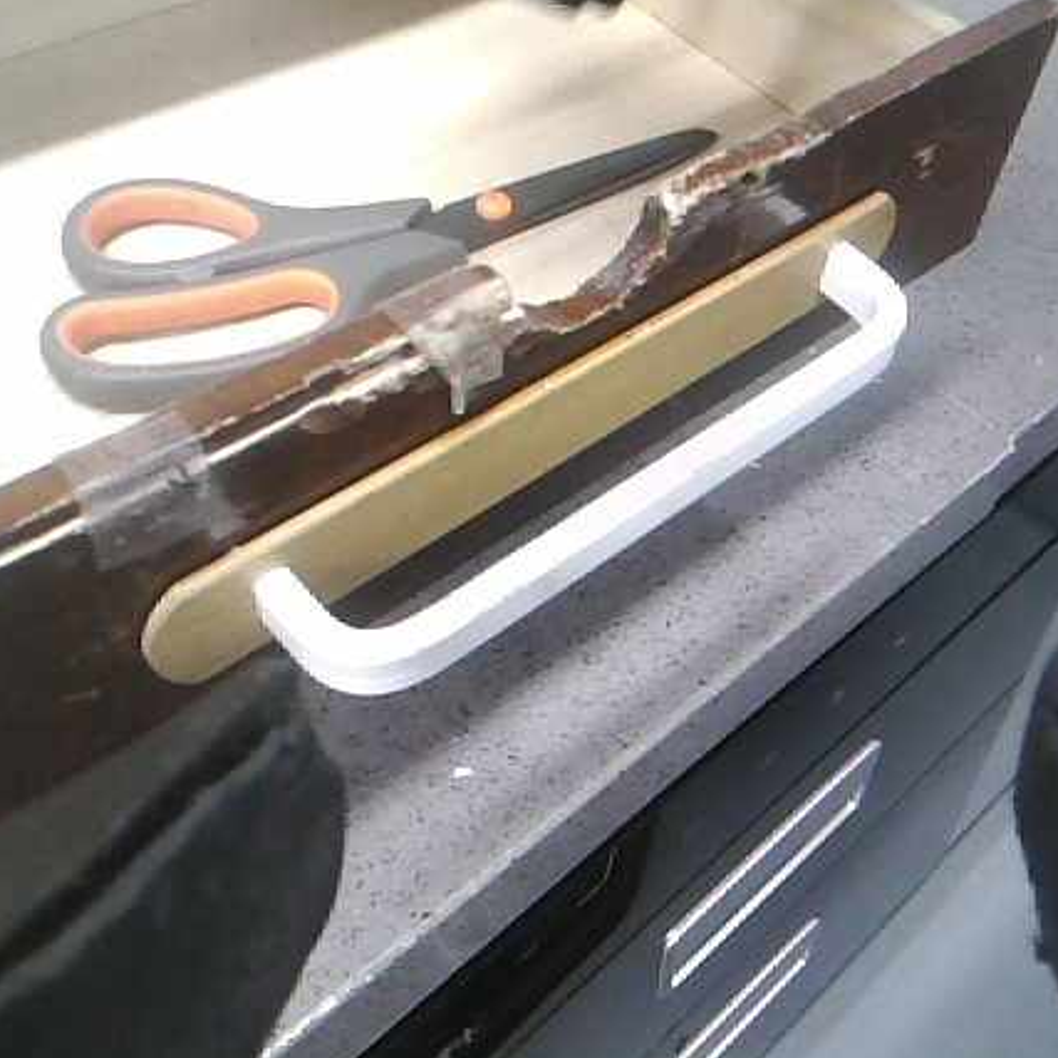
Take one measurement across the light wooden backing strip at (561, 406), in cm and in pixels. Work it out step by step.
True size ≈ 19.6 cm
Edge pixels: (146, 657), (893, 206)
Size in pixels = sqrt((893 - 146)^2 + (657 - 206)^2) = 873 px
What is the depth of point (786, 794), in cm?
56.1
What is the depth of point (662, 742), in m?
0.375
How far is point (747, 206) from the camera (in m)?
0.262
